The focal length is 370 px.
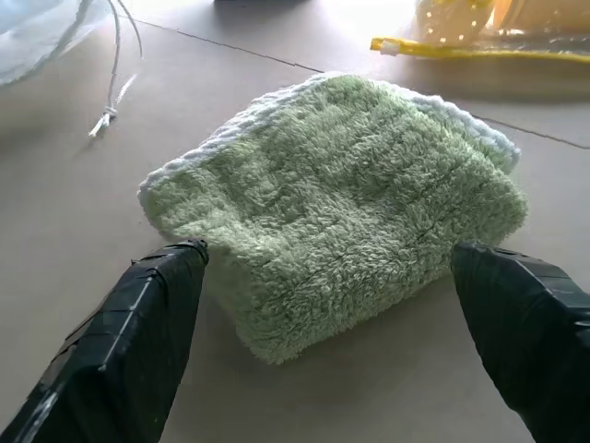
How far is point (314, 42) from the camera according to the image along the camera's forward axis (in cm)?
33.9

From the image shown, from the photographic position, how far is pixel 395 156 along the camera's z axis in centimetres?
15.3

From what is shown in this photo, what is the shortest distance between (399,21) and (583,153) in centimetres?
20.7

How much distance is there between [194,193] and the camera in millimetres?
166

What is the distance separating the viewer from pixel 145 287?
0.067 m

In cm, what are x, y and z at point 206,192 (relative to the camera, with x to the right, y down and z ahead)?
(-3.7, -1.3, 16.5)

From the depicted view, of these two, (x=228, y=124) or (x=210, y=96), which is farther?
(x=210, y=96)

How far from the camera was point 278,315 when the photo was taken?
5.01 inches

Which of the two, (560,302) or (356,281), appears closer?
(560,302)

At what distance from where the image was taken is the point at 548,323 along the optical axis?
0.204 ft

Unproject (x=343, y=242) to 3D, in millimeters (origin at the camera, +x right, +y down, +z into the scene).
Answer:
(21, 8, 136)

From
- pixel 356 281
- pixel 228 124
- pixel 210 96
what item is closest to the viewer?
pixel 356 281

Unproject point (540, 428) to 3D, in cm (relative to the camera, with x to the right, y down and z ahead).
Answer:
(4.6, 3.7, 6.5)

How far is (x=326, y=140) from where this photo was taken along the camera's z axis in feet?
0.541

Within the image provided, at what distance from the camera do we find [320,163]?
0.160 m

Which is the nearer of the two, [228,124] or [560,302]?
[560,302]

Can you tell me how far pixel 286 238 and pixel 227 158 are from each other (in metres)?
0.054

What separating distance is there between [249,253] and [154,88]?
25.3cm

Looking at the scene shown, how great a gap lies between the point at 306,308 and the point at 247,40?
0.321m

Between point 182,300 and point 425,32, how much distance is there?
11.56 inches

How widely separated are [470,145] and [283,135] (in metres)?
0.082

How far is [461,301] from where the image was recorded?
0.313 feet

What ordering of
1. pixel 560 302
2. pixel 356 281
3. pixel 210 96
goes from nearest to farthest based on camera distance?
1. pixel 560 302
2. pixel 356 281
3. pixel 210 96
